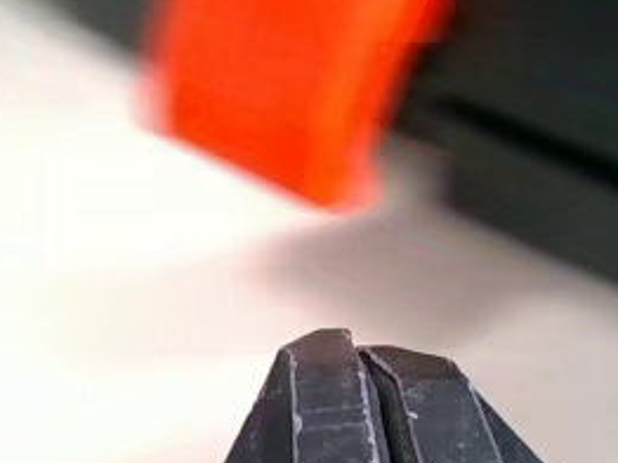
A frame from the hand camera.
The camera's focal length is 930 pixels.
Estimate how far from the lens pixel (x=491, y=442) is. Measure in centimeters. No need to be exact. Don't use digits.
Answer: seven centimetres
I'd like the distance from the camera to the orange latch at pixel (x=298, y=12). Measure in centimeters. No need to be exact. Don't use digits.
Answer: eleven centimetres
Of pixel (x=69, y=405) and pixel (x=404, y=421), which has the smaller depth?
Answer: pixel (x=404, y=421)
